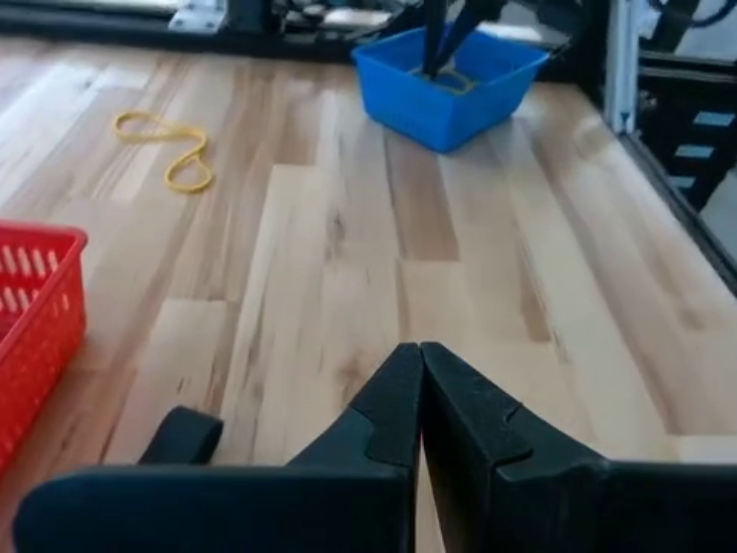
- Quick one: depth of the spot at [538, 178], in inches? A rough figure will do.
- 16 inches
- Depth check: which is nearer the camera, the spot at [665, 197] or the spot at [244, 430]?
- the spot at [244, 430]
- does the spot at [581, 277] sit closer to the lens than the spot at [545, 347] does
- no
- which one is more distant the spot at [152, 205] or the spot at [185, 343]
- the spot at [152, 205]
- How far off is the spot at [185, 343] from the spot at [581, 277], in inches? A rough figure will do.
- 10 inches
